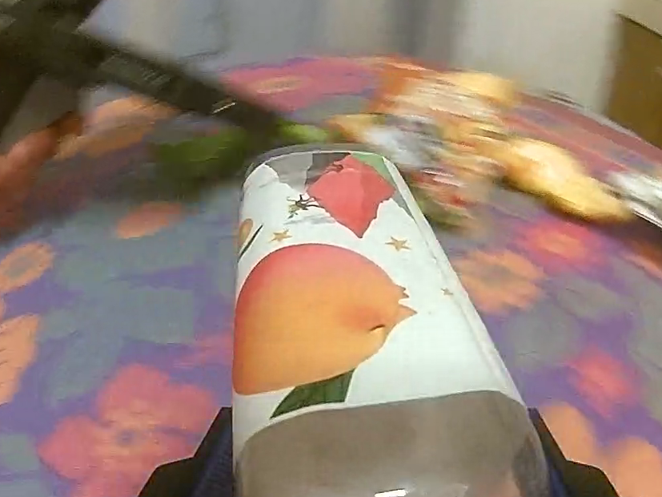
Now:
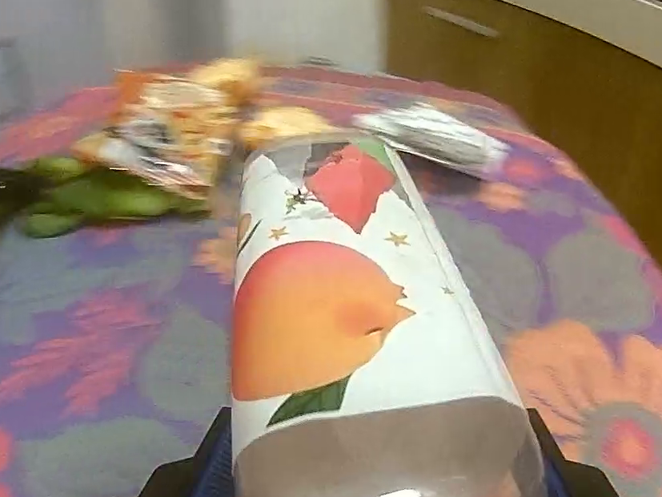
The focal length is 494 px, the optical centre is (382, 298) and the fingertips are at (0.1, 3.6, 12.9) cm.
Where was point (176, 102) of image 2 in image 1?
[445, 106]
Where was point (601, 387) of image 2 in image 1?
out of view
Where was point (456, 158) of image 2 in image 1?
out of view
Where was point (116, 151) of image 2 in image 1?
[383, 139]
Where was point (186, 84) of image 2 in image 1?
[452, 90]
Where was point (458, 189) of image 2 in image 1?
out of view
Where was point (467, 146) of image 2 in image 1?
out of view
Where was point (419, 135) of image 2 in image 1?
out of view
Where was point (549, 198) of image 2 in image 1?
out of view
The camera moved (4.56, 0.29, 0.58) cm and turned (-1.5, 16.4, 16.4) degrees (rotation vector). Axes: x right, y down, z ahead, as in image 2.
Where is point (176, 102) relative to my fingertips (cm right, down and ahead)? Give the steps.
Match in image 1: (445, 106)
Lens distortion: too large to triangulate
Depth ≈ 24.6 cm
Right of the camera ≈ -11.7 cm
Down from the camera ≈ -11.1 cm
From the fingertips = (right, down, depth) − fingertips = (-11.7, -11.1, 24.6) − (0.1, 3.6, 12.9) = (-11.8, -14.7, 11.7) cm
Between the fingers? no
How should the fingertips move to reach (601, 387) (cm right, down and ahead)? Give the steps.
Match in image 1: out of view, so can't triangulate
Depth ≈ 16.7 cm
Right of the camera ≈ 8.0 cm
Down from the camera ≈ 3.3 cm
From the fingertips = (right, down, depth) − fingertips = (8.0, 3.3, 16.7) − (0.1, 3.6, 12.9) = (7.9, -0.3, 3.8) cm
Between the fingers? no
